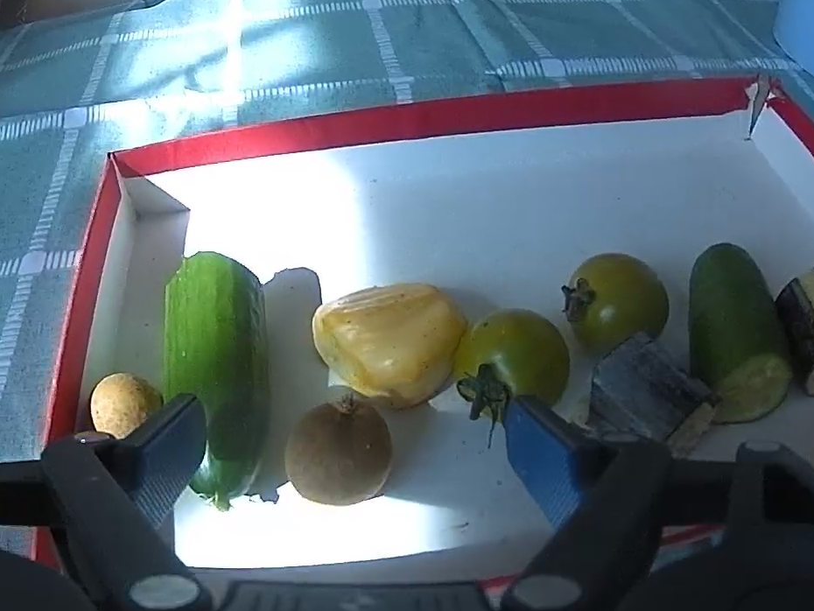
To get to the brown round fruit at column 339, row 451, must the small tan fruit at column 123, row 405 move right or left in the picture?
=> Right.
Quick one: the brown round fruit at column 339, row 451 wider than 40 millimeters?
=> No.
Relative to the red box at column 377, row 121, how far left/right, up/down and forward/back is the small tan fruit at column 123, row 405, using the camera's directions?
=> 76 millimeters to the left / 98 millimeters down / 92 millimeters back.
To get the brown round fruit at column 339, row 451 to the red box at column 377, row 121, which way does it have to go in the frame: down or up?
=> Up.
